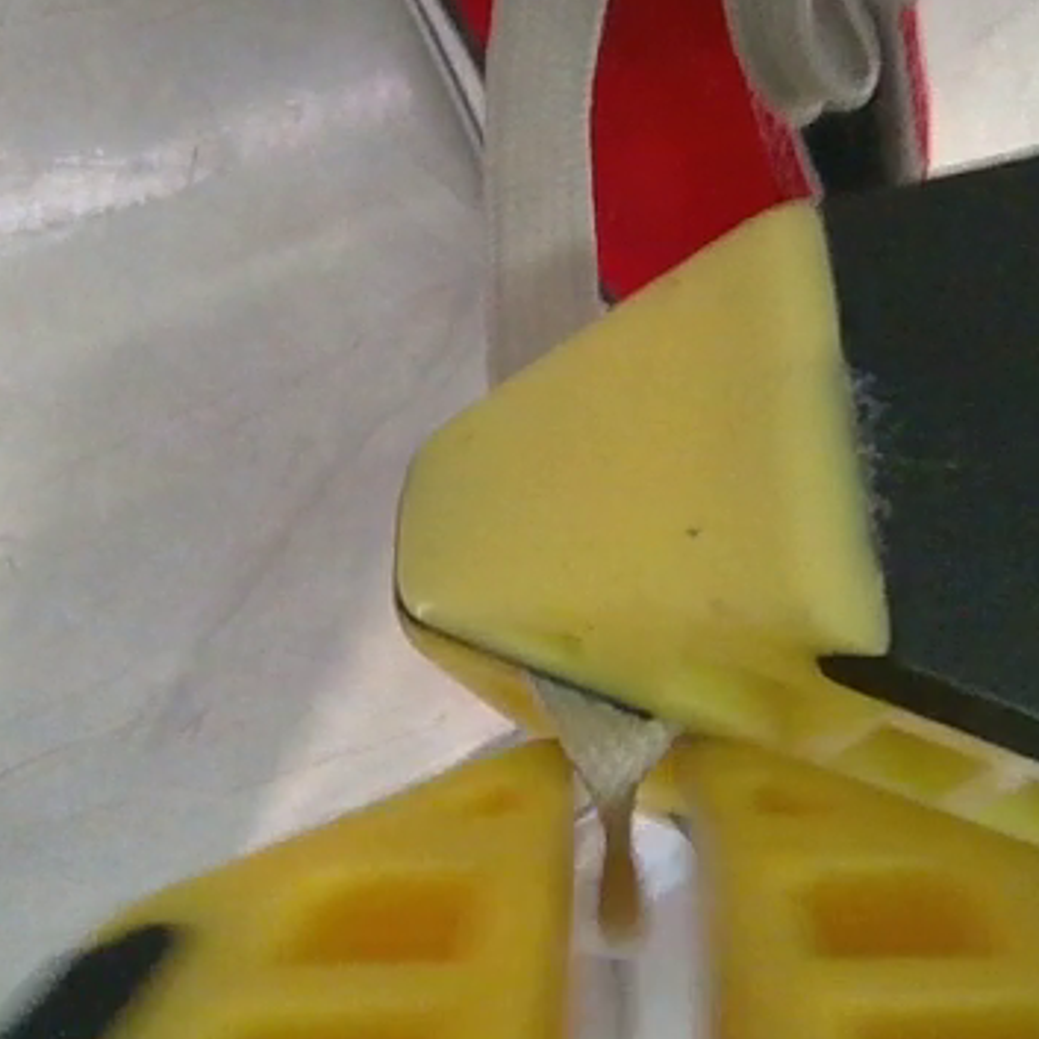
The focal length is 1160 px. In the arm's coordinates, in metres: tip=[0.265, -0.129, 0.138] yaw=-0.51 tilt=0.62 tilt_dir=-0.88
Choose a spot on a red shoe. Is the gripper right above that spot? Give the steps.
Red shoe: pixel (799, 48)
Spot straight below the gripper: (174, 181)
Error right in the image ≈ 0.051 m
Error up in the image ≈ 0.036 m
Image right, in the arm's axes = (cos(yaw), sin(yaw)) = (cos(-0.51), sin(-0.51)) = (0.873, -0.488)
Image up, in the arm's axes = (-sin(yaw), cos(yaw)) = (0.488, 0.873)
Move = error right × image right + error up × image up = 0.051 × (0.873, -0.488) + 0.036 × (0.488, 0.873) = (0.062, 0.007) m
Target = tip + move = (0.265, -0.129) + (0.062, 0.007) = (0.327, -0.122) m
Length of the move = √(0.062² + 0.007²) = 0.062 m
Lined up (within 0.02 m)? 0.062 ≥ 0.02, so no
